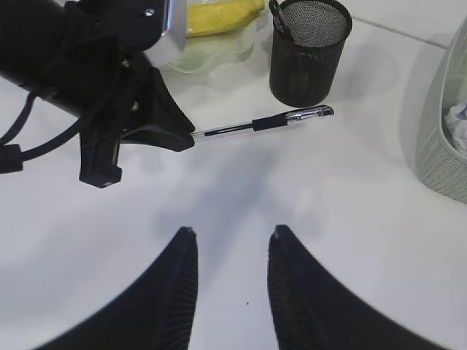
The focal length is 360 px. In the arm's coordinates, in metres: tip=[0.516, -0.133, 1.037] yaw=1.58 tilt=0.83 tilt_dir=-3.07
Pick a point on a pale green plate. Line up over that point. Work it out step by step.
Pale green plate: pixel (218, 48)
Spot straight below the gripper: (246, 285)
Error right in the image ≈ -0.029 m
Error up in the image ≈ 0.318 m
Image right, in the arm's axes = (cos(yaw), sin(yaw)) = (cos(1.58), sin(1.58)) = (-0.009, 1.000)
Image up, in the arm's axes = (-sin(yaw), cos(yaw)) = (-1.000, -0.009)
Move = error right × image right + error up × image up = -0.029 × (-0.009, 1.000) + 0.318 × (-1.000, -0.009) = (-0.318, -0.032) m
New position = tip + move = (0.516, -0.133) + (-0.318, -0.032) = (0.198, -0.165) m
Length of the move = √((-0.318)² + (-0.032)²) = 0.320 m
Lined up before moving (within 0.02 m)? 0.320 ≥ 0.02, so no
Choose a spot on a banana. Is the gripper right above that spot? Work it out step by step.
Banana: pixel (218, 17)
Spot straight below the gripper: (246, 285)
Error right in the image ≈ -0.026 m
Error up in the image ≈ 0.340 m
Image right, in the arm's axes = (cos(yaw), sin(yaw)) = (cos(1.58), sin(1.58)) = (-0.009, 1.000)
Image up, in the arm's axes = (-sin(yaw), cos(yaw)) = (-1.000, -0.009)
Move = error right × image right + error up × image up = -0.026 × (-0.009, 1.000) + 0.340 × (-1.000, -0.009) = (-0.340, -0.029) m
New position = tip + move = (0.516, -0.133) + (-0.340, -0.029) = (0.176, -0.162) m
Length of the move = √((-0.340)² + (-0.029)²) = 0.341 m
Lined up (within 0.02 m)? 0.341 ≥ 0.02, so no
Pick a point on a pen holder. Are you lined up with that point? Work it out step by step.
Pen holder: pixel (306, 51)
Spot straight below the gripper: (246, 285)
Error right in the image ≈ 0.070 m
Error up in the image ≈ 0.220 m
Image right, in the arm's axes = (cos(yaw), sin(yaw)) = (cos(1.58), sin(1.58)) = (-0.009, 1.000)
Image up, in the arm's axes = (-sin(yaw), cos(yaw)) = (-1.000, -0.009)
Move = error right × image right + error up × image up = 0.070 × (-0.009, 1.000) + 0.220 × (-1.000, -0.009) = (-0.221, 0.068) m
New position = tip + move = (0.516, -0.133) + (-0.221, 0.068) = (0.295, -0.065) m
Length of the move = √((-0.221)² + 0.068²) = 0.231 m
Lined up (within 0.02 m)? 0.231 ≥ 0.02, so no
